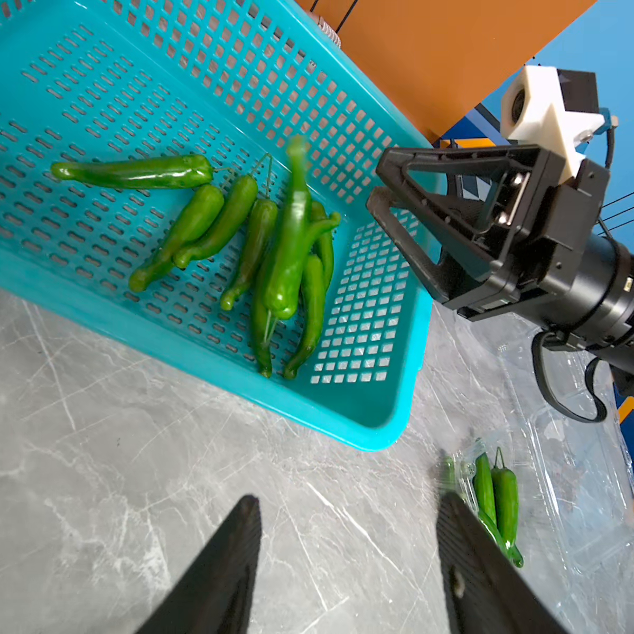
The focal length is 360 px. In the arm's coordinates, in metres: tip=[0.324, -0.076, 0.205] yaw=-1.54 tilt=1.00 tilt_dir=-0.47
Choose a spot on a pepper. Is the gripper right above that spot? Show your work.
Pepper: at (168, 173)
Going straight down, the gripper lands at: (185, 480)
Gap right in the image ≈ -0.047 m
Gap up in the image ≈ 0.197 m
Image right, in the arm's axes = (cos(yaw), sin(yaw)) = (cos(-1.54), sin(-1.54)) = (0.031, -1.000)
Image up, in the arm's axes = (-sin(yaw), cos(yaw)) = (1.000, 0.031)
Move = gap right × image right + gap up × image up = -0.047 × (0.031, -1.000) + 0.197 × (1.000, 0.031) = (0.196, 0.053) m
New position = tip + move = (0.324, -0.076) + (0.196, 0.053) = (0.520, -0.023) m
Length of the move = √(0.196² + 0.053²) = 0.203 m
Lined up (within 0.02 m)? 0.203 ≥ 0.02, so no
